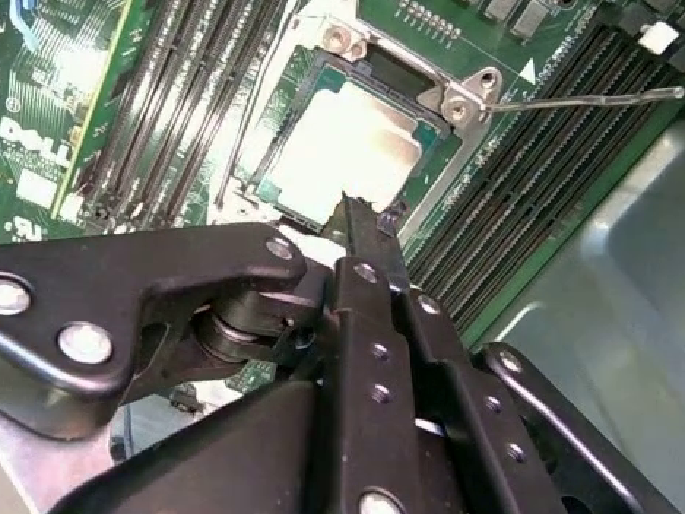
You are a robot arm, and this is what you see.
Between the thin locking lever near (x=587, y=100) and the surface at (x=175, y=489), what's closest to the camera? Answer: The surface at (x=175, y=489) is closer.
Between the surface at (x=437, y=507) and the surface at (x=598, y=164), what's closest to the camera? Answer: The surface at (x=437, y=507) is closer.
Between the surface at (x=173, y=491) and the surface at (x=666, y=225), what's closest to the camera? Answer: The surface at (x=173, y=491) is closer.
